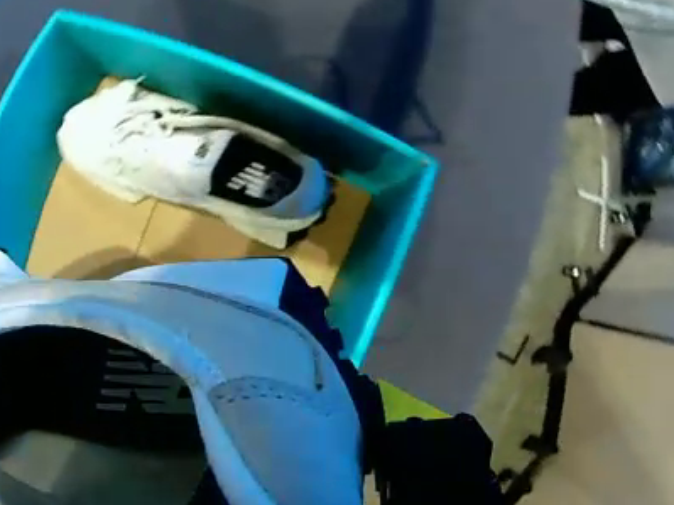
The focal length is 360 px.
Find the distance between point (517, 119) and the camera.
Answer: about 42.8 centimetres
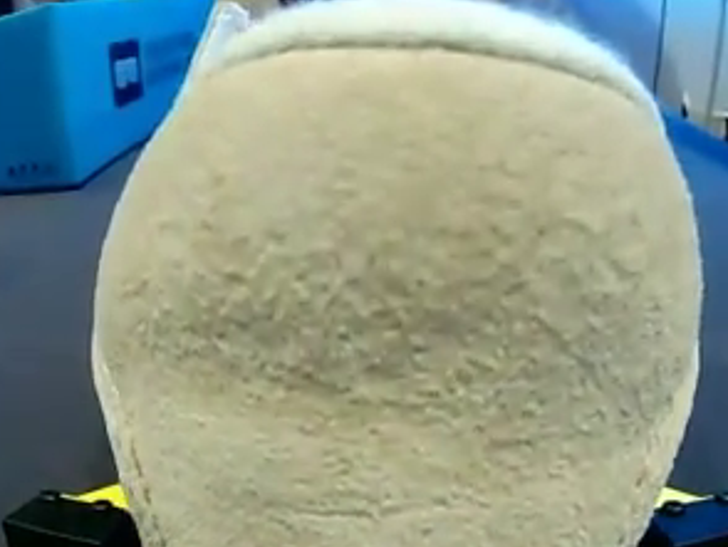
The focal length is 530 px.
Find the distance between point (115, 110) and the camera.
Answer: about 39.5 centimetres
